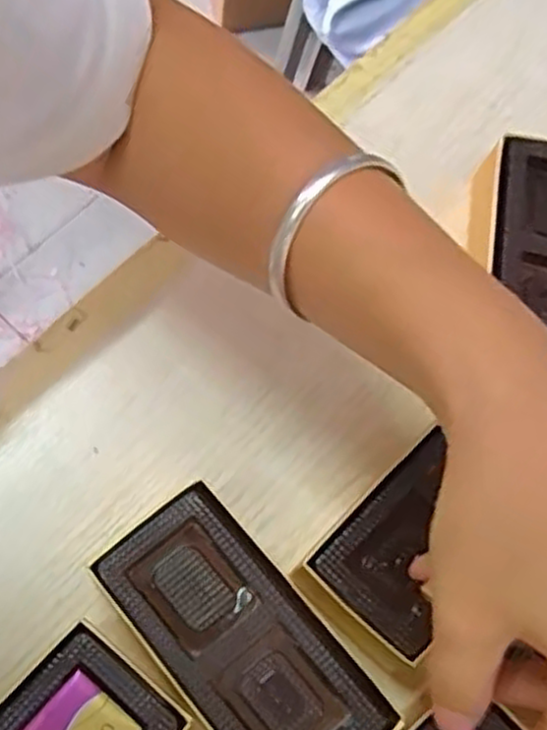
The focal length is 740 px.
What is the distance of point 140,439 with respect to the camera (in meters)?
0.315

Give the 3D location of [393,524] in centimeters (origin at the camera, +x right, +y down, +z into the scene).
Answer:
(4.5, 6.3, 28.9)

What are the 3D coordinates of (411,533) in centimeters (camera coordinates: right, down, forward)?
(5.2, 6.7, 28.8)

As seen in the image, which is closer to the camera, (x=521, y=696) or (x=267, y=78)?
(x=521, y=696)

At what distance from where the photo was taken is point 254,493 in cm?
31.4

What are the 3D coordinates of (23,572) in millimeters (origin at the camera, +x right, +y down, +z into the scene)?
(-103, 85, 283)

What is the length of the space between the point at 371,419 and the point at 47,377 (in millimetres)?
145

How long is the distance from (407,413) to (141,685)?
166mm

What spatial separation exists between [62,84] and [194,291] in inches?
4.66

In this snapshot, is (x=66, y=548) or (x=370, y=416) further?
(x=370, y=416)

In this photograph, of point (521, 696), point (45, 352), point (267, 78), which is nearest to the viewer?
point (521, 696)

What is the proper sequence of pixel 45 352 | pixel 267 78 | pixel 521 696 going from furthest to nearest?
pixel 45 352 > pixel 267 78 > pixel 521 696

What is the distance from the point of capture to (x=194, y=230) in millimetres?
281

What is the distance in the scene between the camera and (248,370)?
0.334 metres

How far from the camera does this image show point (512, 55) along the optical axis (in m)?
0.435

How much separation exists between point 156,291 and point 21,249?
912 millimetres

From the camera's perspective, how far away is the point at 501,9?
0.450 m

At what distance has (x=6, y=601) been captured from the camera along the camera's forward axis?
0.278 metres

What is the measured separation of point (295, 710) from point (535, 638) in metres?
0.090

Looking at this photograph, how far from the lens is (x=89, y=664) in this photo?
243mm

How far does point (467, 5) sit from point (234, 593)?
1.135 feet

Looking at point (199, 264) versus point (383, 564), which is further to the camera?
point (199, 264)

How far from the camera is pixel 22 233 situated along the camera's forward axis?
3.882 feet
